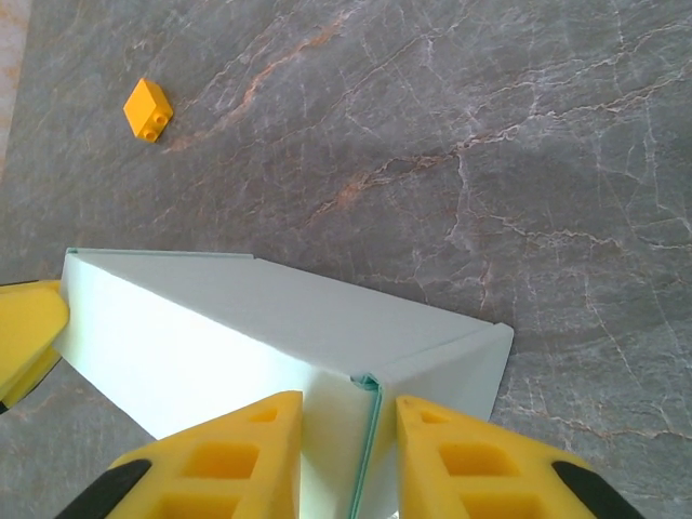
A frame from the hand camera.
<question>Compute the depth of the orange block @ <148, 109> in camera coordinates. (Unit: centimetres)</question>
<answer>31.9 centimetres</answer>
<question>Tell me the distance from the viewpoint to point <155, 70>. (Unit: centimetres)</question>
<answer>35.0 centimetres</answer>
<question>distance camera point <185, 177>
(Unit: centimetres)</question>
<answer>30.9 centimetres</answer>
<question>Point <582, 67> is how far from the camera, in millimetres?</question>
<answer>167 millimetres</answer>
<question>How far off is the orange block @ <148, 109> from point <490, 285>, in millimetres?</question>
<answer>284 millimetres</answer>
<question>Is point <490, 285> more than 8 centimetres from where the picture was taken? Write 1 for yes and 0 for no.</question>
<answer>1</answer>
